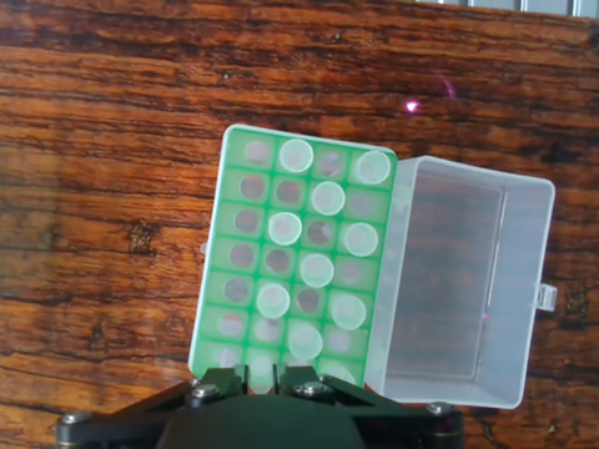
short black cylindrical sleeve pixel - not in the image
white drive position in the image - no white drive visible
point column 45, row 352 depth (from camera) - 39 centimeters
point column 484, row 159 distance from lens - 42 centimeters
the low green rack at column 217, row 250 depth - 27 centimeters
